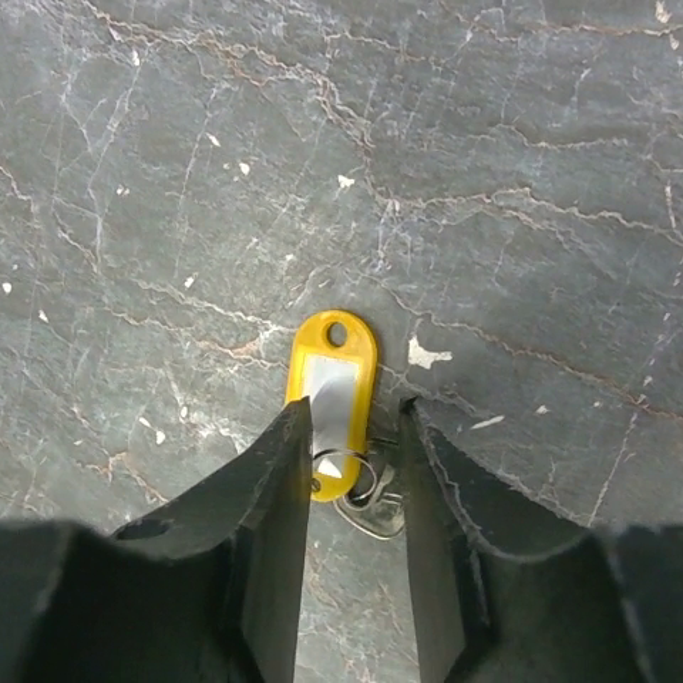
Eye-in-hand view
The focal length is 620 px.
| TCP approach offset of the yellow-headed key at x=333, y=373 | 0.009 m. |
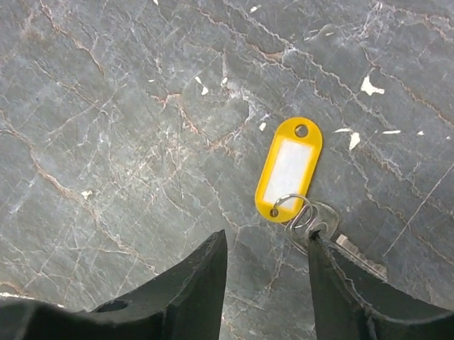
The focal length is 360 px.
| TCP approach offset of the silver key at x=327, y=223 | 0.014 m. |
